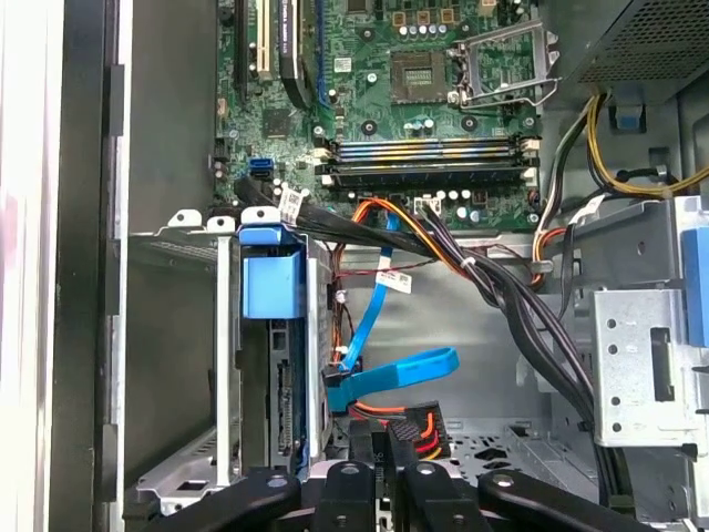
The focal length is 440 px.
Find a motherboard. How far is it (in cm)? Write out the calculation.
Position in the image: (343, 111)
Edge pixels: (217, 115), (536, 115)
Span in the image = 536 − 217 = 319 px
Actual span ≈ 24.2 cm
Depth = focal length × actual span / span in the image = 440 × 24.2 / 319 = 33.4 cm
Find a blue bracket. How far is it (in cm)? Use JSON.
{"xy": [343, 396], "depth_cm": 23.2}
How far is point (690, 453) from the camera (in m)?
0.171
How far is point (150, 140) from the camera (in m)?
0.230
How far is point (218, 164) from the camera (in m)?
0.332
